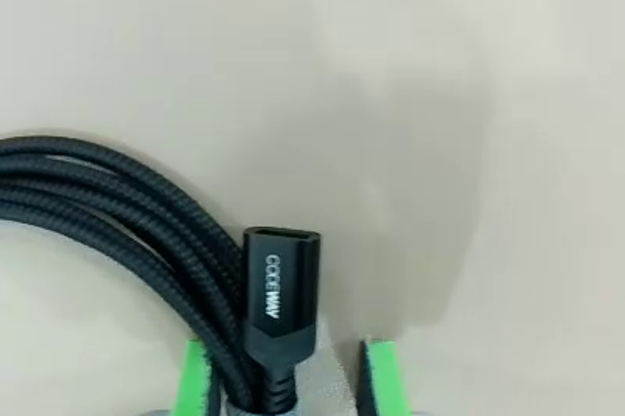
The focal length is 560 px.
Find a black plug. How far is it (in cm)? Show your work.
Location: (282, 258)
Edge pixels: (246, 320), (316, 320)
Size in the image = 316 - 246 = 70 px
True size ≈ 1.6 cm
Depth = focal length · true size / size in the image = 560 · 1.6 / 70 = 12.8 cm
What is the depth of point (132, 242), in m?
0.133
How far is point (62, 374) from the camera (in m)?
0.158
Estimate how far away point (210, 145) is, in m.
0.132
